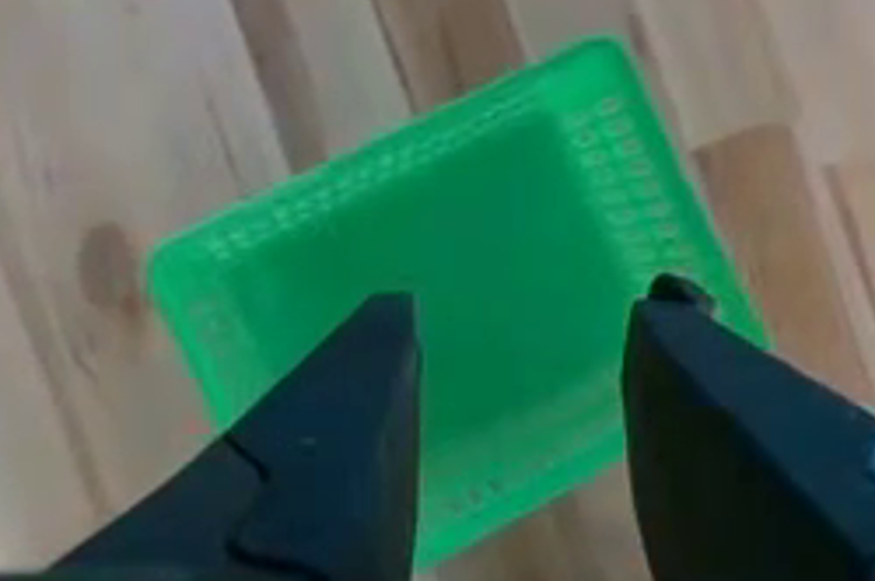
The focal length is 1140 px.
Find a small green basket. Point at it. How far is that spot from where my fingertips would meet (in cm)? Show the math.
Where the fingertips would meet: at (527, 339), depth: about 10.9 cm
Small green basket: at (512, 211), depth: about 38.7 cm
Ahead = object depth - fingertip depth = 38.7 - 10.9 = 27.8 cm
Right of the fingertips: about 2.2 cm
Down from the fingertips: about 0.4 cm
Total distance = sqrt(ahead^2 + right^2 + down^2) = sqrt(27.8^2 + 2.2^2 + 0.4^2) = 27.9 cm
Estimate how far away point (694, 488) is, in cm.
8.5
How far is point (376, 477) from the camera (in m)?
0.071
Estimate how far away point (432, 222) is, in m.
0.383
